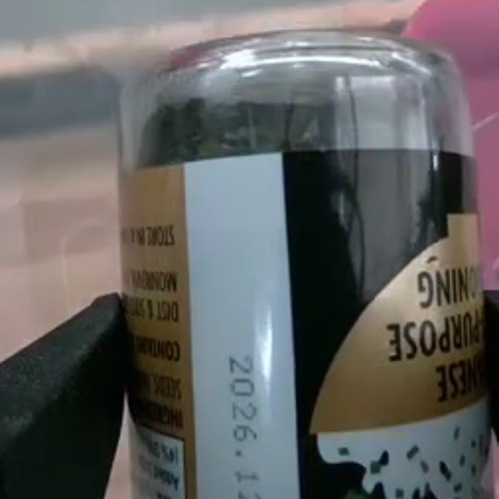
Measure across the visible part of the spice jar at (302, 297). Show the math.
Real size: about 5.3 cm
Edges: (123, 306), (481, 290)
Size in pixels = sqrt((481 - 123)^2 + (306 - 290)^2) = 358 px
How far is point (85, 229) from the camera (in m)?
0.258
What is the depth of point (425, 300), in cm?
8.5
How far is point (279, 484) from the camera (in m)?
0.081
